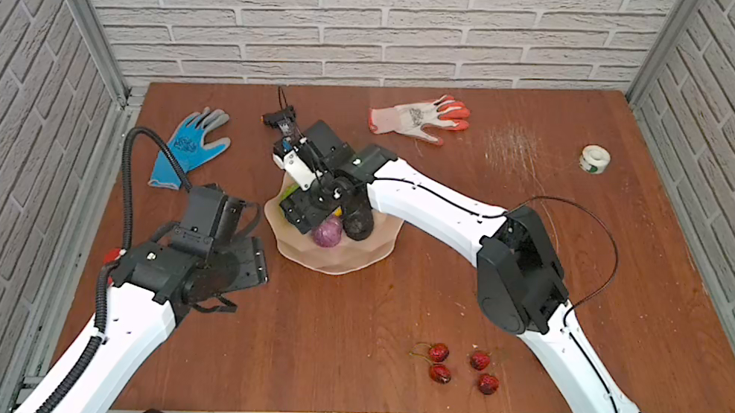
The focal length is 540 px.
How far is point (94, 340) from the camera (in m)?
0.476
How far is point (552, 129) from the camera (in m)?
1.191
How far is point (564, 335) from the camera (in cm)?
62.9
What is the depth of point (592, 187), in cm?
109.2
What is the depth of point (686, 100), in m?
1.114
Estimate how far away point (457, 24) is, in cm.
115.3
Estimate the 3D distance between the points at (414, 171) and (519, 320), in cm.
21.8
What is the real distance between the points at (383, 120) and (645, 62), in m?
0.602
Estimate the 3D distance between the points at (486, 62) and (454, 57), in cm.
7.7
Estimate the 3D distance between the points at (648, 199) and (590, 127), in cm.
20.0
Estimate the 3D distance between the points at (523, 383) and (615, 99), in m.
0.727
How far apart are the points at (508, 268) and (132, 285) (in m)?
0.390
